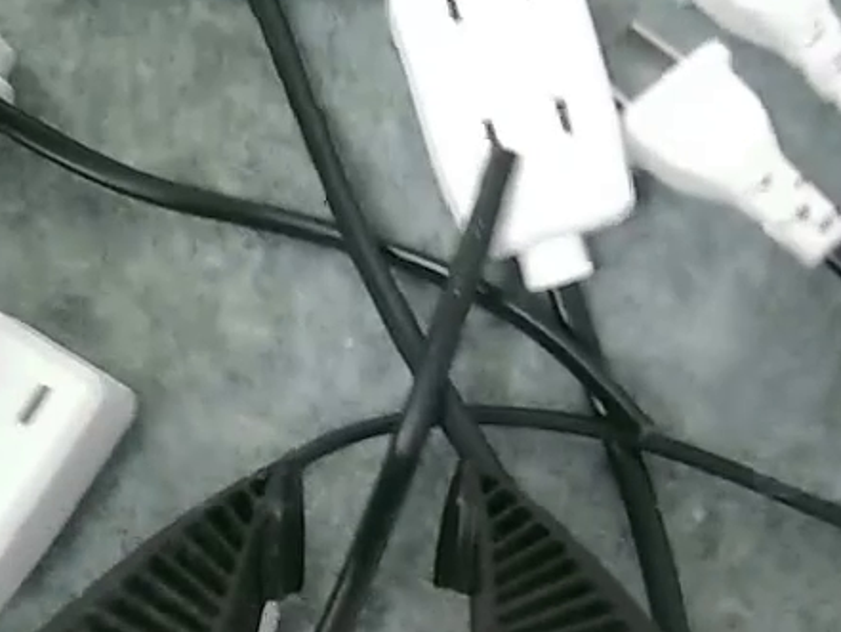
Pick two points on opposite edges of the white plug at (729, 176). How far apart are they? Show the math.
Real size ~ 3.4 cm
Edge pixels: (659, 76), (777, 243)
Apparent size = sqrt((777 - 659)**2 + (243 - 76)**2) = 204 px
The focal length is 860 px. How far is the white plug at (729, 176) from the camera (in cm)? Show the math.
Distance from the camera = focal length * real size / apparent size = 860 * 3.4 / 204 = 14.3 cm
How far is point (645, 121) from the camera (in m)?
0.144
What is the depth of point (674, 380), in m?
0.152
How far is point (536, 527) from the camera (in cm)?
11.2
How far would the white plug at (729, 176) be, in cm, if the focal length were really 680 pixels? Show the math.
Distance from the camera = focal length * real size / apparent size = 680 * 3.4 / 204 = 11.3 cm
